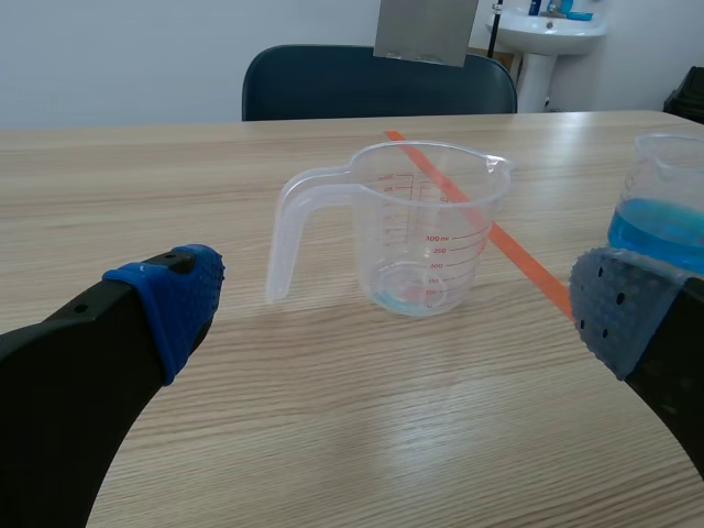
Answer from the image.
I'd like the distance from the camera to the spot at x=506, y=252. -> Maybe 33.4 cm.
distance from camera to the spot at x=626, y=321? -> About 8.8 cm from the camera.
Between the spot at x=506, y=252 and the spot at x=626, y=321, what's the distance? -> Roughly 25.6 cm in a straight line.
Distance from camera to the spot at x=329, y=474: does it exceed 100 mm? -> yep
